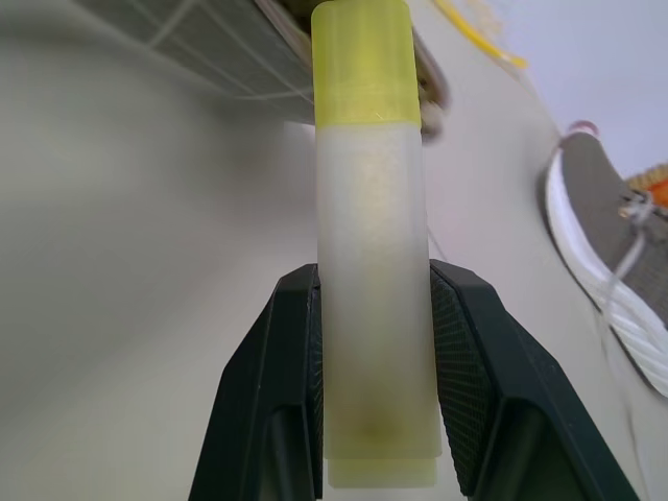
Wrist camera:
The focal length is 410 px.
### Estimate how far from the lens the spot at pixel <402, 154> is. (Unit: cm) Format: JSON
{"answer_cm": 8.9}

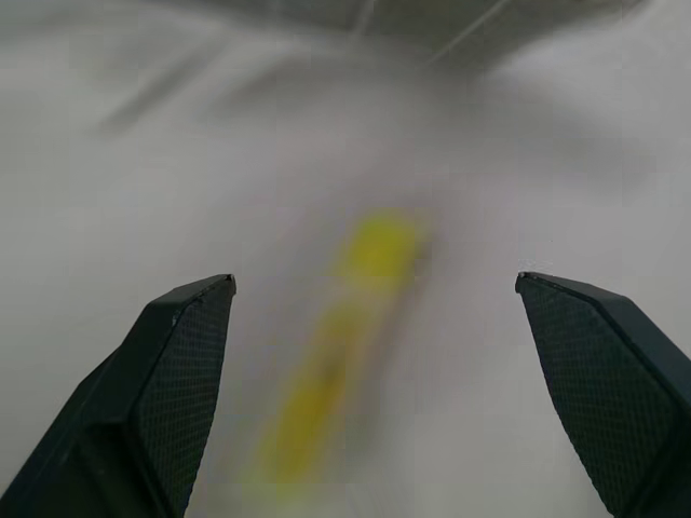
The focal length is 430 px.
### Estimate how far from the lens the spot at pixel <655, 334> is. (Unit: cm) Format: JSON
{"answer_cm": 6.7}

